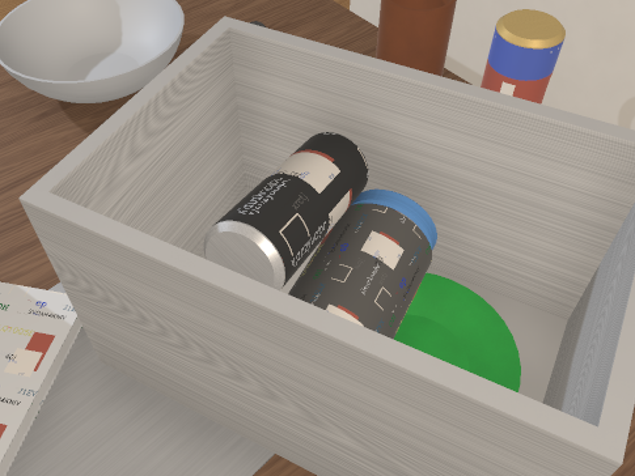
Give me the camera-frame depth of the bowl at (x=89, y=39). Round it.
71 cm.

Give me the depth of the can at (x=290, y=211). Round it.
36 cm.

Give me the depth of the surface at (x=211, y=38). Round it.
42 cm.

